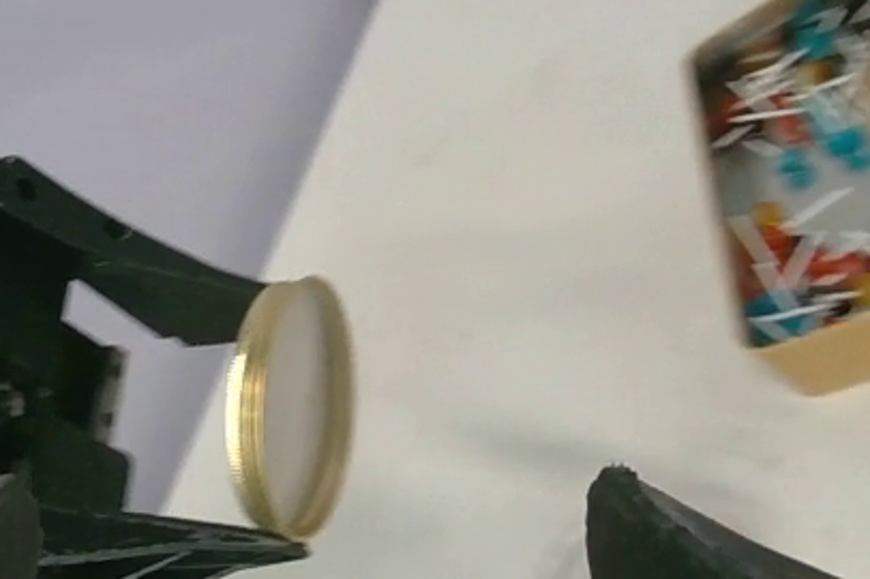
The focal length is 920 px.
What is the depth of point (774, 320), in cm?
40.9
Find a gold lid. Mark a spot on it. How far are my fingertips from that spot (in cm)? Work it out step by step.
Where the fingertips would meet: pixel (307, 486), depth ≈ 14.9 cm
Gold lid: pixel (288, 414), depth ≈ 27.7 cm
Forward = object depth - fingertip depth = 27.7 - 14.9 = 12.8 cm
Right of the fingertips ≈ -0.7 cm
Down from the fingertips ≈ -0.6 cm
Total distance = √(forward² + right² + down²) = √(12.8² + (-0.7)² + (-0.6)²) = 12.8 cm
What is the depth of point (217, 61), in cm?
83.9
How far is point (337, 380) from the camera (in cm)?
29.7
